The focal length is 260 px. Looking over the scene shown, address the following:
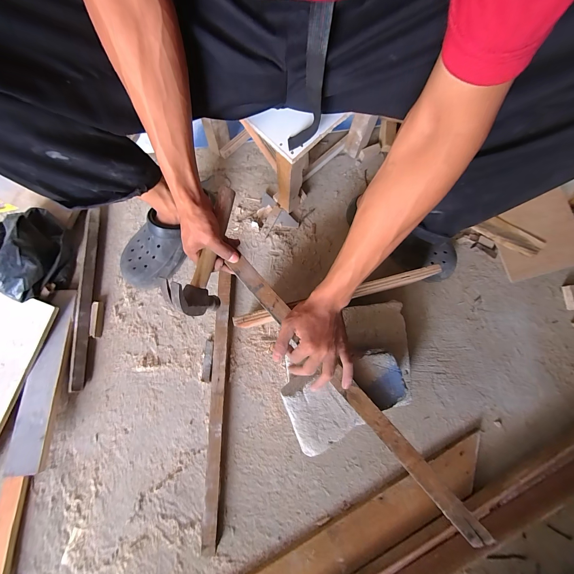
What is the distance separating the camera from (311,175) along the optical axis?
67.0 centimetres

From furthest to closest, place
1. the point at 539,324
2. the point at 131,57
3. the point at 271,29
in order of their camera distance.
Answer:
the point at 539,324 → the point at 271,29 → the point at 131,57

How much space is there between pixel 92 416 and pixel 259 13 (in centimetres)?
74.8

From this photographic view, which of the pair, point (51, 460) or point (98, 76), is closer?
point (98, 76)

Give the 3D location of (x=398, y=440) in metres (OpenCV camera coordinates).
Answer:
(0.171, 0.236, 0.397)

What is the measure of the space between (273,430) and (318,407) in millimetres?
180

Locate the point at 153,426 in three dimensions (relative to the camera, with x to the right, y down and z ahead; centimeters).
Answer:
(-28.4, 29.6, 54.8)

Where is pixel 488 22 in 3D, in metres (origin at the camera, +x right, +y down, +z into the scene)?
(0.131, -0.172, 0.168)

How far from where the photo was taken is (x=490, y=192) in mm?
346

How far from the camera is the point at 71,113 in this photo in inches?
11.75

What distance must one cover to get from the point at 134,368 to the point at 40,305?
23.6cm

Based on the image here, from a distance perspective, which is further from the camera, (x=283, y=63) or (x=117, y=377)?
(x=117, y=377)

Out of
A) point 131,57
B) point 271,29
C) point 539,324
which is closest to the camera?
point 131,57

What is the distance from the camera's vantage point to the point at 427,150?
243 mm

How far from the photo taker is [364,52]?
0.304 metres

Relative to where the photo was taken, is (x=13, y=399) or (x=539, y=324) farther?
(x=539, y=324)

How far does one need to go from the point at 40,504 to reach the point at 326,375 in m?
0.635

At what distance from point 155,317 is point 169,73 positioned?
0.466 metres

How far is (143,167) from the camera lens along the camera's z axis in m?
0.425

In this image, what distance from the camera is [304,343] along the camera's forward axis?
0.378 meters

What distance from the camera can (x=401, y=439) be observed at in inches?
15.63

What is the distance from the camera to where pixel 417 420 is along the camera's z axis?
0.560m

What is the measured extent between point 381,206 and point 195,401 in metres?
0.529
